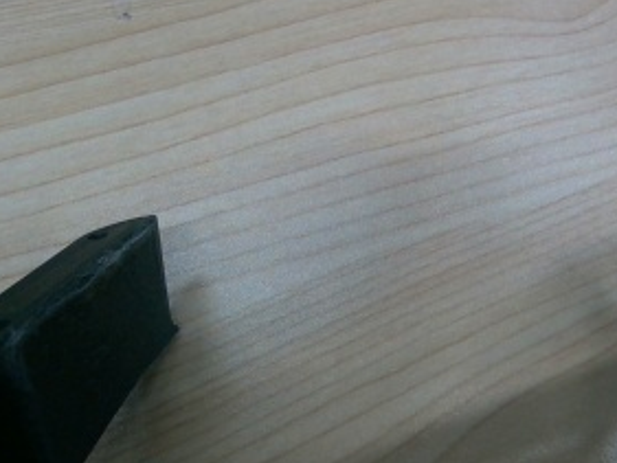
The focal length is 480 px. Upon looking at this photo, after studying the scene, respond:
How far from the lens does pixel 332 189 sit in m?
0.13

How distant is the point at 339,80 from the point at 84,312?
0.10 metres

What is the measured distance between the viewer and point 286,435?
4.34 inches

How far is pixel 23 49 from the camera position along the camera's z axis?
0.15 metres

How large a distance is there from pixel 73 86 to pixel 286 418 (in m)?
0.11

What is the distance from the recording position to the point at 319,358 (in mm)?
115

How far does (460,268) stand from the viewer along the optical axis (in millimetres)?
120

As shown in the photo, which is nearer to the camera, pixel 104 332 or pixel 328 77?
pixel 104 332

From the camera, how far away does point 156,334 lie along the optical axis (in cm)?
9.0

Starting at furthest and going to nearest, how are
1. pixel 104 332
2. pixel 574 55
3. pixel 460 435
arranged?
pixel 574 55, pixel 460 435, pixel 104 332

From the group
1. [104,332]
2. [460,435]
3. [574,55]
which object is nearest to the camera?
[104,332]

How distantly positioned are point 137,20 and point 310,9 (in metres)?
0.05

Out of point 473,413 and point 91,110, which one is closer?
point 473,413

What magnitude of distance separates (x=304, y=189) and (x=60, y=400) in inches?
3.07

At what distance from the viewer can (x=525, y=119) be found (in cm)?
13.4

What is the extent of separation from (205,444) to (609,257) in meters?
0.11

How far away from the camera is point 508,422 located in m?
0.11

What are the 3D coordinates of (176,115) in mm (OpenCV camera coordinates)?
(-37, -33, 139)

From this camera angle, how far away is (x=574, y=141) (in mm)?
131

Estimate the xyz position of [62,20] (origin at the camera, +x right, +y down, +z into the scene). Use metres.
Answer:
(-0.076, -0.065, 0.153)

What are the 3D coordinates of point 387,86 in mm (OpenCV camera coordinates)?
(24, -43, 140)

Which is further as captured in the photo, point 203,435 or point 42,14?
point 42,14

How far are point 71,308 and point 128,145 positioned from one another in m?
0.08
